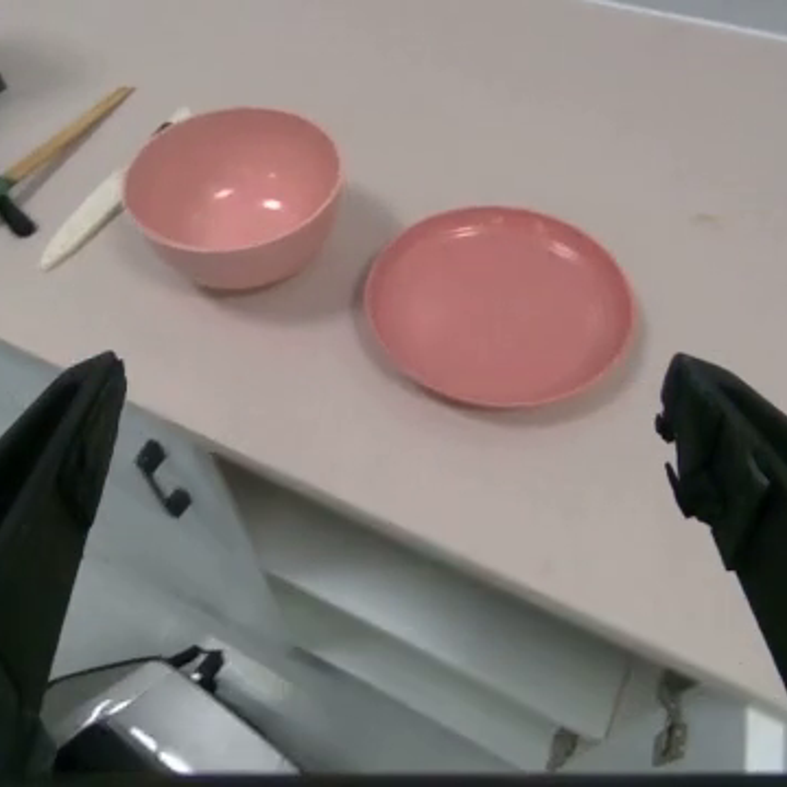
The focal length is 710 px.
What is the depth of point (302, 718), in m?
1.045
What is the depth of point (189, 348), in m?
0.476
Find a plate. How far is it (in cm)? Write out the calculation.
Location: (497, 307)
Endpoints: (363, 308), (635, 308)
Size in the image = 635 - 363 = 272 px
Actual size ≈ 17.1 cm
Distance from the camera = focal length · actual size / size in the image = 710 · 17.1 / 272 = 44.6 cm
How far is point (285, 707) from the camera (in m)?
1.055
